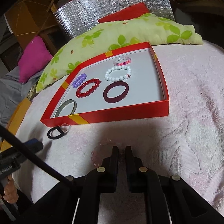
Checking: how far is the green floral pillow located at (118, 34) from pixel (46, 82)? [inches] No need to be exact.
18
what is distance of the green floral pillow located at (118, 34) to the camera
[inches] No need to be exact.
12
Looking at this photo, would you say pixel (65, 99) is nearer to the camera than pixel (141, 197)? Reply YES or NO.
NO
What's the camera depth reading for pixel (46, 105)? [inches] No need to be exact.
14
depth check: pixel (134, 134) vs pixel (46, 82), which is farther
pixel (46, 82)
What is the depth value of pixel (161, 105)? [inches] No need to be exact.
5
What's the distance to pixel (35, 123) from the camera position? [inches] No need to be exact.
12
